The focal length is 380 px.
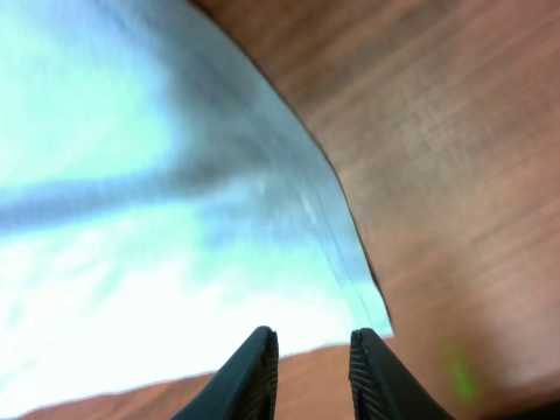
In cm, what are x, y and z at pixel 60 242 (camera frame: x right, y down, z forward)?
(-8.4, 1.2, 15.2)

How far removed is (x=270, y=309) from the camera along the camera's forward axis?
179 millimetres

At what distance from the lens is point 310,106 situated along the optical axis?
0.115 m

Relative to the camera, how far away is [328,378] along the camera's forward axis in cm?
22.4

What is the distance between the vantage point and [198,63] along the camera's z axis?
10.8cm

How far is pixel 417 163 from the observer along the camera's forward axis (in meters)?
0.128

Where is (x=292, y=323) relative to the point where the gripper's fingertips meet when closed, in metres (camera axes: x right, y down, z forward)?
(-0.002, 0.022, 0.092)

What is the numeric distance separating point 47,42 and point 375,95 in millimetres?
91

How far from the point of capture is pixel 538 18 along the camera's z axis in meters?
0.098

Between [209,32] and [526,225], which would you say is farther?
[526,225]

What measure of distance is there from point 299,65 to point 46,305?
0.503 ft

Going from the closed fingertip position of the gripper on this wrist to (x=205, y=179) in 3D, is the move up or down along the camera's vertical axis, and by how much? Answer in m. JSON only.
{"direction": "up", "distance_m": 0.045}

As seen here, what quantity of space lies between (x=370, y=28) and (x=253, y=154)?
0.052 m

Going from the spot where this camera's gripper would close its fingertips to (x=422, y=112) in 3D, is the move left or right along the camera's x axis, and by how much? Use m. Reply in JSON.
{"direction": "right", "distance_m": 0.037}

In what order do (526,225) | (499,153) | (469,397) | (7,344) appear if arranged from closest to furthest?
(499,153) → (526,225) → (7,344) → (469,397)

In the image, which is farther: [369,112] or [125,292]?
[125,292]

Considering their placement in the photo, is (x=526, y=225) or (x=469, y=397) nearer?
(x=526, y=225)

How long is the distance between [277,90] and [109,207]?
7.5 centimetres

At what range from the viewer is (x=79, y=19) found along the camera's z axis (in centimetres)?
10.1

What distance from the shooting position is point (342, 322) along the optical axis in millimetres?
186

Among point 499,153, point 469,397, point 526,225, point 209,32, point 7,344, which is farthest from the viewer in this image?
point 469,397

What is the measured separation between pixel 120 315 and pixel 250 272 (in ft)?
0.219

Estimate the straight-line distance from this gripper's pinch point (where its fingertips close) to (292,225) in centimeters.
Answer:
5.9

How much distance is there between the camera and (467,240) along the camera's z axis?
5.99 inches

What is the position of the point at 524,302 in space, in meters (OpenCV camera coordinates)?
(0.123, 0.047, 0.179)

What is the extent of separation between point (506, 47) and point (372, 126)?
0.044 meters

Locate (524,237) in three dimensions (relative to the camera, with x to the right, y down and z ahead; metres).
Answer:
(0.103, 0.012, 0.151)
